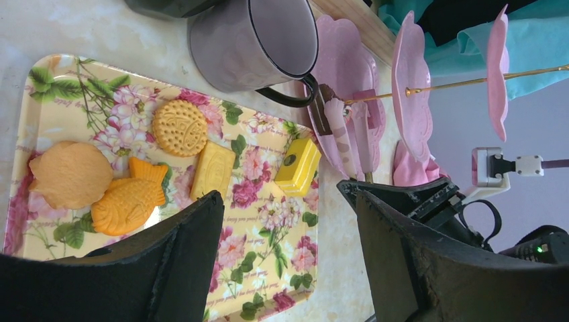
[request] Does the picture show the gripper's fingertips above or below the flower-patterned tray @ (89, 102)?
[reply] Below.
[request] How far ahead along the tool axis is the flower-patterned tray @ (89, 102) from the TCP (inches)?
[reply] 3.1 inches.
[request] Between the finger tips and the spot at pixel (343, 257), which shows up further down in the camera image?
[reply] The spot at pixel (343, 257).
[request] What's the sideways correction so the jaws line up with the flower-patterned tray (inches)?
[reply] Left: 5.5 inches.
